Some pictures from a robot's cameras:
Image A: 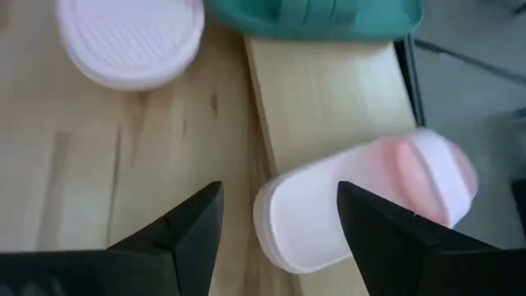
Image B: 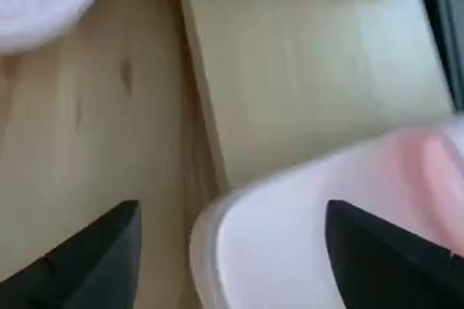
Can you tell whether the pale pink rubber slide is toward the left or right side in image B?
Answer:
Right.
